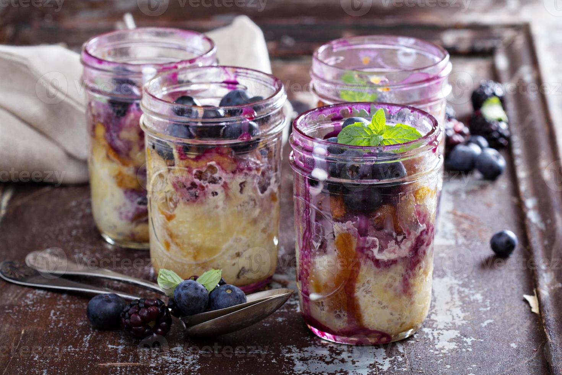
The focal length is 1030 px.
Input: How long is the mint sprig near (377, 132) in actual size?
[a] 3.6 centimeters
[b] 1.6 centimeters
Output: a
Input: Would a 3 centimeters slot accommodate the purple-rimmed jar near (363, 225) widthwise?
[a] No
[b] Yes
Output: a
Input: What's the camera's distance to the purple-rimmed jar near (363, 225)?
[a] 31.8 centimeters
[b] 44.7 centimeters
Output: b
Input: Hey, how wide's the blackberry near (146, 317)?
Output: 2.3 centimeters
